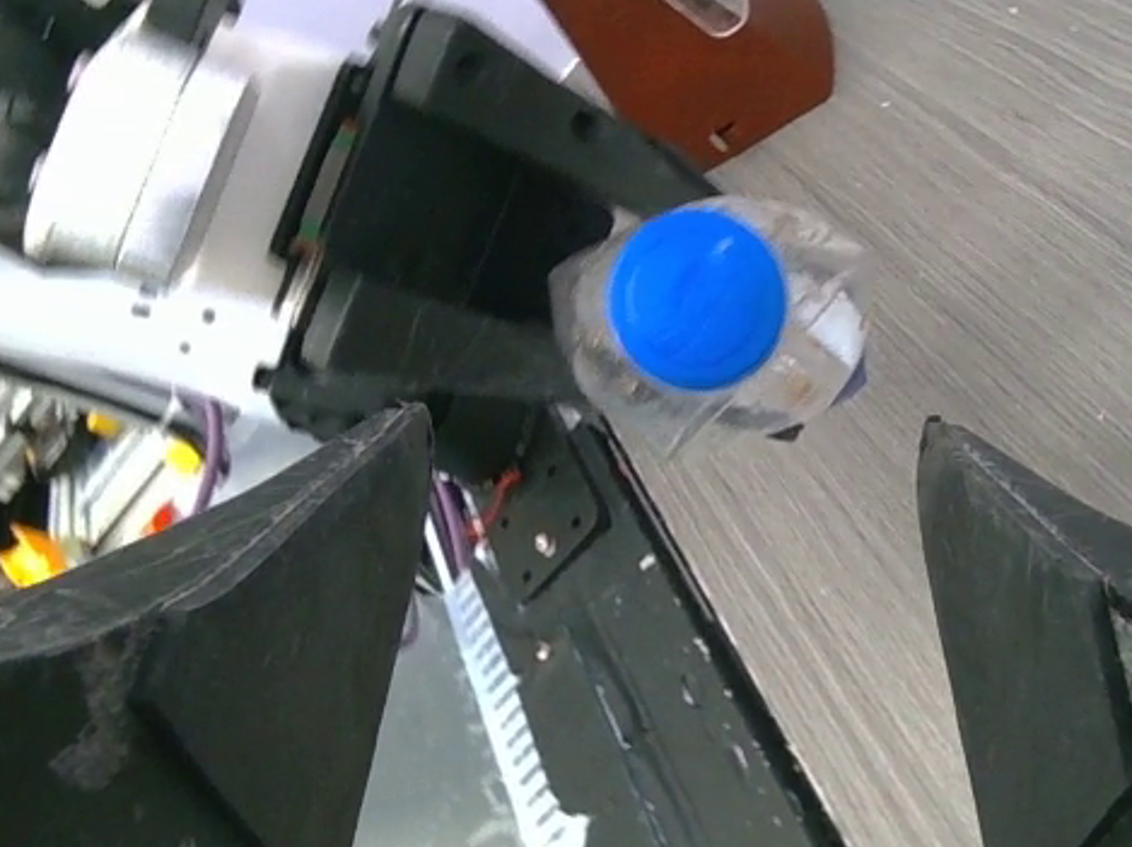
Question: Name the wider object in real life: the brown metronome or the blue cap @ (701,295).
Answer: brown metronome

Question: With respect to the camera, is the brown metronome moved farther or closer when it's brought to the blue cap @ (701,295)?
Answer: closer

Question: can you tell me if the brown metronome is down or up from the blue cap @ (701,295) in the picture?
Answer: up

